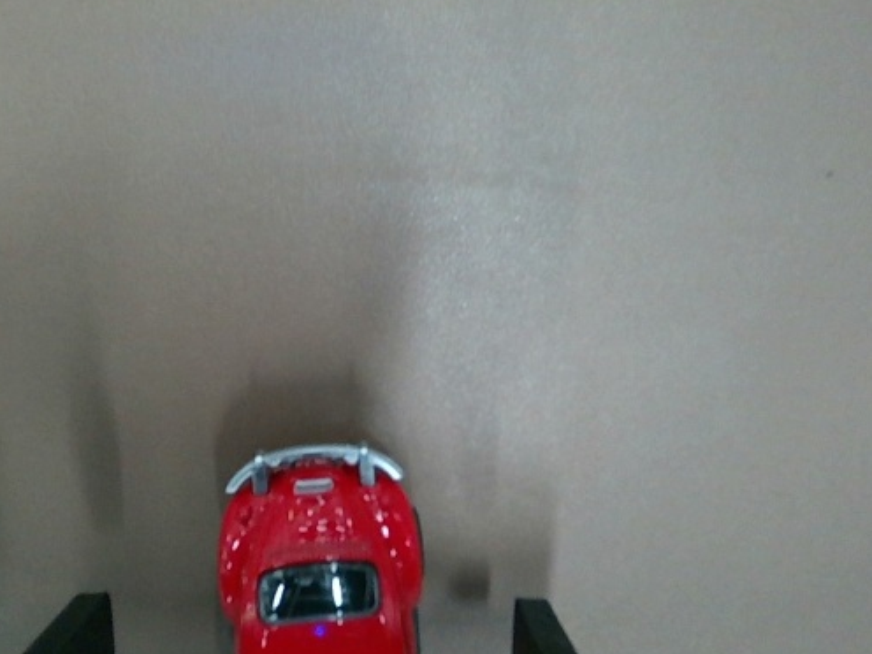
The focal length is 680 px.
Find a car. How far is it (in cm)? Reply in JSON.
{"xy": [319, 563], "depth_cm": 13.9}
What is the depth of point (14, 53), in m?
0.150
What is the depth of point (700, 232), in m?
0.164
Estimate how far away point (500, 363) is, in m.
0.166
